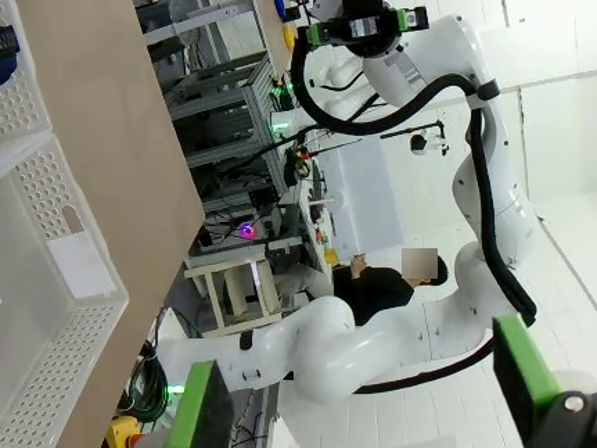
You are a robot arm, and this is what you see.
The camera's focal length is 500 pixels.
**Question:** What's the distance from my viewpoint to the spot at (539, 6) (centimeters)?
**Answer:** 349.3 centimeters.

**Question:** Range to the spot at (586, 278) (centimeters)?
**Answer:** 351.8 centimeters.

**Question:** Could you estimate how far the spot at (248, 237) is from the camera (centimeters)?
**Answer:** 301.4 centimeters.

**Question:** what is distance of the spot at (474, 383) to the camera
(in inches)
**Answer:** 117.4 inches.

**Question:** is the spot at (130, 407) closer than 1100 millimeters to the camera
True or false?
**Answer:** True.

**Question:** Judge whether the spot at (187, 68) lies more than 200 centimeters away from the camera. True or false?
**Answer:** True.

